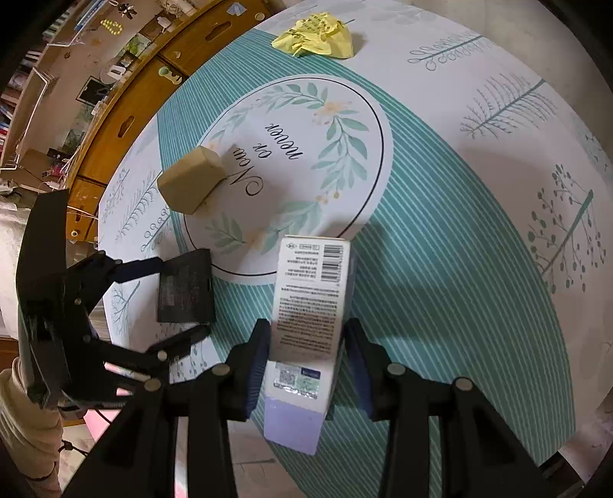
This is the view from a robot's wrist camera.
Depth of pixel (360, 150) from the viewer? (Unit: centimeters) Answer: 14.5cm
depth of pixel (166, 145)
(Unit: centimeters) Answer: 24.8cm
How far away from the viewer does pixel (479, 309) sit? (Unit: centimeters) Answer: 10.7cm
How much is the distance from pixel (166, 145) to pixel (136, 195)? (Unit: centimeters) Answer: 8.4cm
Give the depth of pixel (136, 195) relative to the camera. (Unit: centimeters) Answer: 26.3cm
